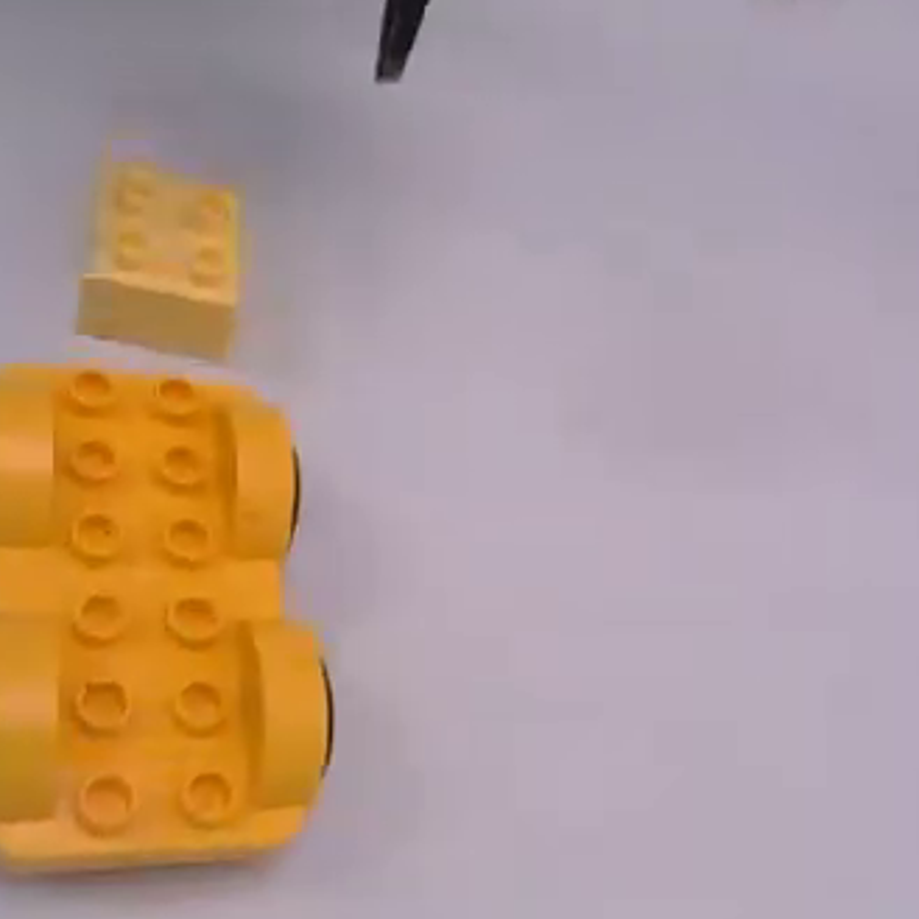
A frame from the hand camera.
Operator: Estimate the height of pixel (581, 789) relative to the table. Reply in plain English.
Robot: It's 0.0 cm up.
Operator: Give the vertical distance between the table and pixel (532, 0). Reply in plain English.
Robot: It's 0.0 cm up.
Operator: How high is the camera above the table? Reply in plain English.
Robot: It's 19.8 cm up.
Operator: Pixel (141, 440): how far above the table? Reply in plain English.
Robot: Its height is 2.3 cm.
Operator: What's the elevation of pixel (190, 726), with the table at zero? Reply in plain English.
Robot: Its height is 2.6 cm.
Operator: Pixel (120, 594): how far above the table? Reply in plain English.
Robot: Its height is 2.3 cm.
